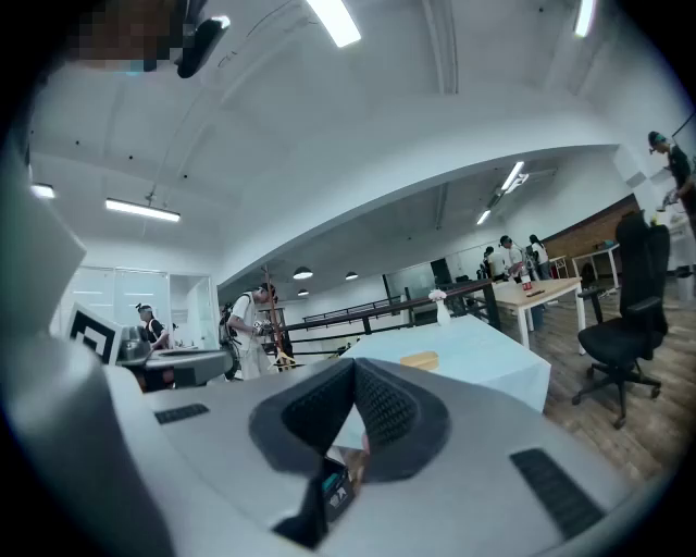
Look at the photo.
[INFO] measured distance the small white vase at (442,307) to the container at (421,360) (centimeters): 65
[INFO] the container at (421,360) depth value (centimeters): 67
[INFO] direct distance the spot at pixel (493,322)–the spot at pixel (491,309) (centimeters): 12
